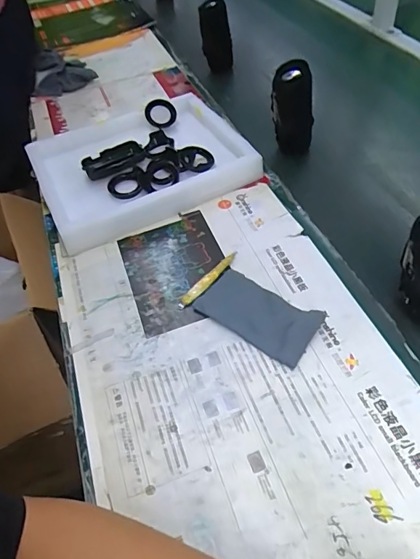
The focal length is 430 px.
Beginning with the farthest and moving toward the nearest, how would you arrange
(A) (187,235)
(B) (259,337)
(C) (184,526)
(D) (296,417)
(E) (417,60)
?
(E) (417,60)
(A) (187,235)
(B) (259,337)
(D) (296,417)
(C) (184,526)

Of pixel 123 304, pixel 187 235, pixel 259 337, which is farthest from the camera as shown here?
pixel 187 235

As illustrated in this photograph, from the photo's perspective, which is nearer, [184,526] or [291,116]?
[184,526]

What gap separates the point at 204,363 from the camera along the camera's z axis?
0.53 meters

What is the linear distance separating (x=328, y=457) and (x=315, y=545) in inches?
3.22

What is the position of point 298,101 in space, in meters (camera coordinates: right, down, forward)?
(0.147, -0.296, 0.716)

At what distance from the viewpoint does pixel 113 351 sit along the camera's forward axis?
1.820ft

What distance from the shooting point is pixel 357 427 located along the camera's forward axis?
0.46 metres

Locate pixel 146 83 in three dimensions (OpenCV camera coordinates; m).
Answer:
(-0.155, -0.477, 1.046)

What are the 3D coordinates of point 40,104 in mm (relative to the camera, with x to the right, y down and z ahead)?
(-405, -419, 1026)

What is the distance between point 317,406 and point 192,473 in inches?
6.08

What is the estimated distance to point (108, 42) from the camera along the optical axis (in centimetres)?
128.4

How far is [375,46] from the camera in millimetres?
1270

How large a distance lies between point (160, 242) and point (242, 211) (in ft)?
0.47

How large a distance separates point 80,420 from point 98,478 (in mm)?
72

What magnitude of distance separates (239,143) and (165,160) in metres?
0.14

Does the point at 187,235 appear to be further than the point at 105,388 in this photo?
Yes

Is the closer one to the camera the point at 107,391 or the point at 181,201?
the point at 107,391

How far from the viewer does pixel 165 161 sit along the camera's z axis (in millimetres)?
747

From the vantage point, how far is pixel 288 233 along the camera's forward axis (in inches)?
25.66

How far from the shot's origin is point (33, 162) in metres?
0.80

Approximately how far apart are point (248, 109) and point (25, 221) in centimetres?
59.7

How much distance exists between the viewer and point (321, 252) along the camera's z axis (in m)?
0.62
